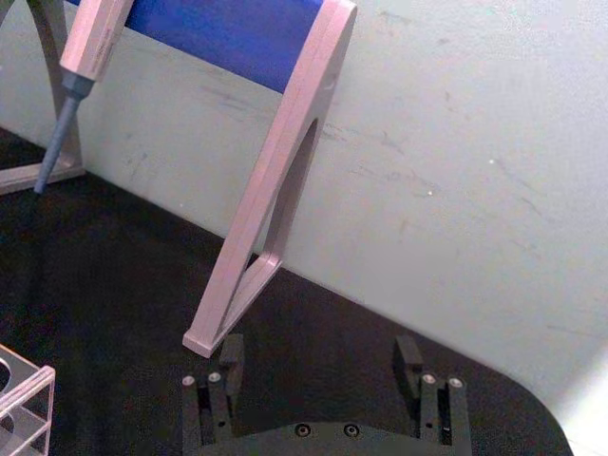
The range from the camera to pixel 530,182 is 35.6 centimeters.
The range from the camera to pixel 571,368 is 40.9 centimeters.
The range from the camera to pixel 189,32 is 27.1 centimeters.
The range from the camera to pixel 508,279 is 39.4 centimeters.
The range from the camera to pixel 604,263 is 36.5 centimeters.
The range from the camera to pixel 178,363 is 28.5 centimeters.
